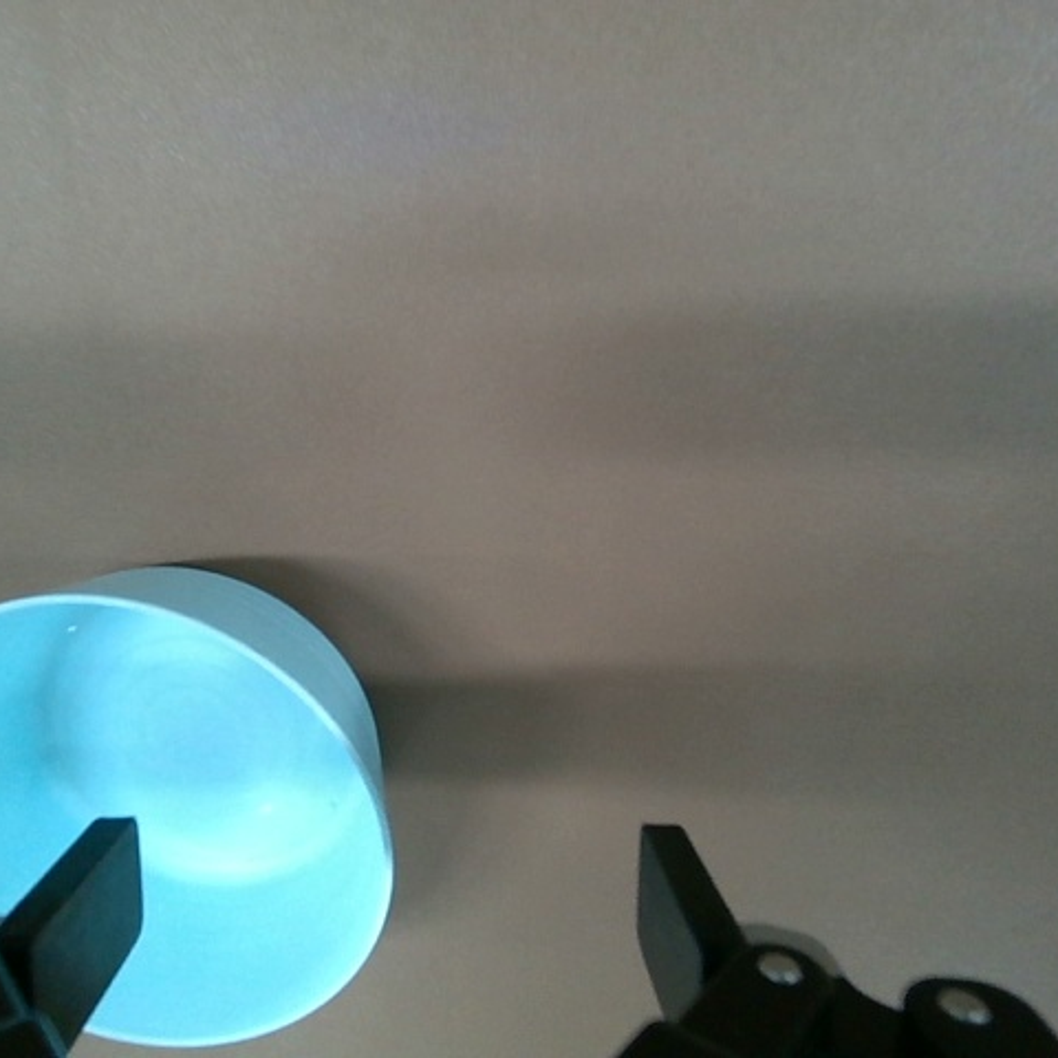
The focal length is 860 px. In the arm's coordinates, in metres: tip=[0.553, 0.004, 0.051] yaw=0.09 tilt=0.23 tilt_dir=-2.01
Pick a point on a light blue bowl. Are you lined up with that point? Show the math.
Light blue bowl: at (166, 695)
Spot straight below the gripper: (433, 703)
Gap right in the image: about -0.070 m
Gap up in the image: about -0.001 m
Image right, in the arm's axes = (cos(yaw), sin(yaw)) = (cos(0.09), sin(0.09)) = (0.996, 0.090)
Image up, in the arm's axes = (-sin(yaw), cos(yaw)) = (-0.090, 0.996)
Move = gap right * image right + gap up * image up = -0.070 * (0.996, 0.090) + (-0.001) * (-0.090, 0.996) = (-0.070, -0.007) m
New position = tip + move = (0.553, 0.004) + (-0.070, -0.007) = (0.483, -0.003) m
Distance to move = sqrt((-0.070)^2 + (-0.007)^2) = 0.070 m
Lined up (within 0.02 m)? 0.070 >= 0.02, so no
